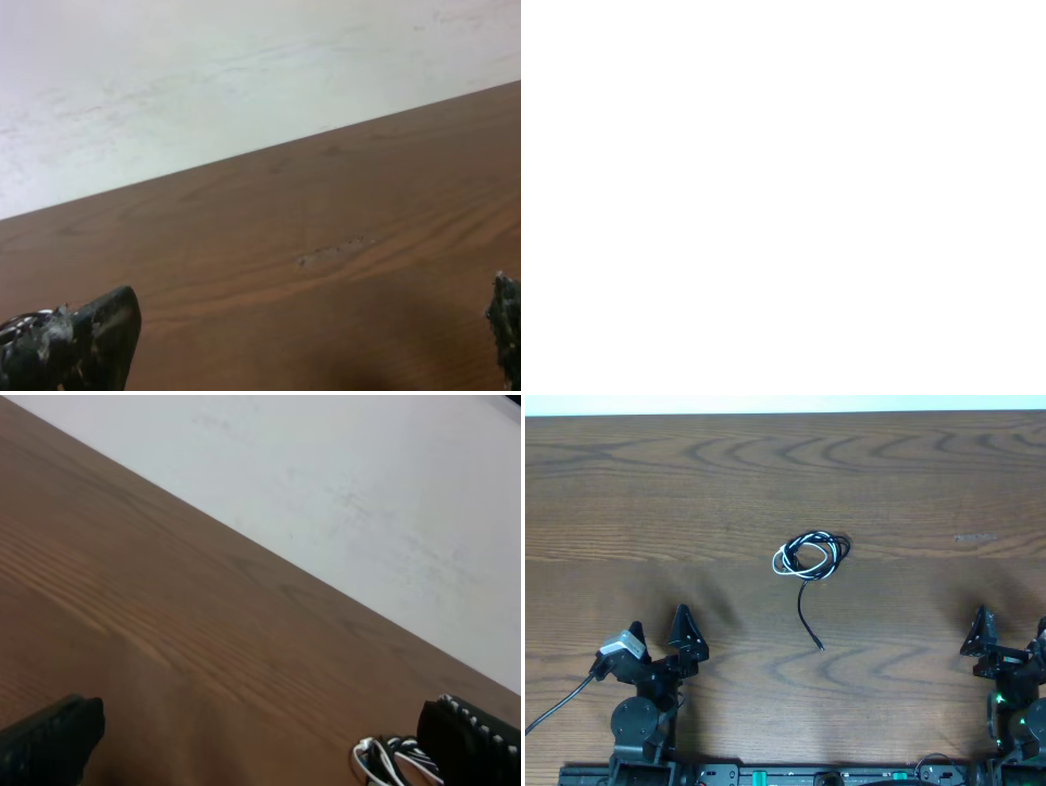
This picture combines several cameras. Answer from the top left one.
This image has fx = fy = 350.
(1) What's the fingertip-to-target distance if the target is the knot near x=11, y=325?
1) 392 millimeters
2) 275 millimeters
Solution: 1)
